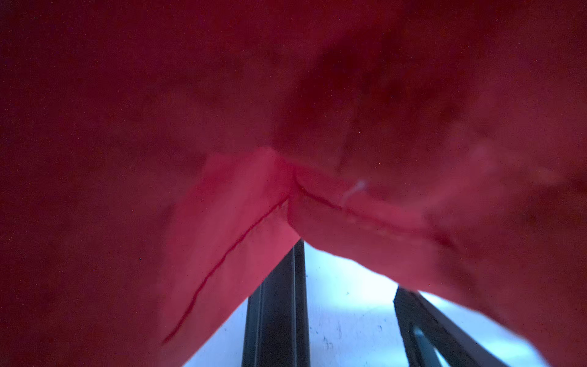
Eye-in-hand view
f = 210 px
> depth from camera for the spot at pixel [312, 342]
(Unit: inches) Format: JSON
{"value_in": 5.4}
> Compared to the spot at pixel [443, 314], how much farther from the lens is the spot at pixel [363, 319] (inches)? Format: JSON
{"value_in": 2.8}
> i need the depth for the spot at pixel [455, 330]
(Unit: inches) Format: JSON
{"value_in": 2.7}
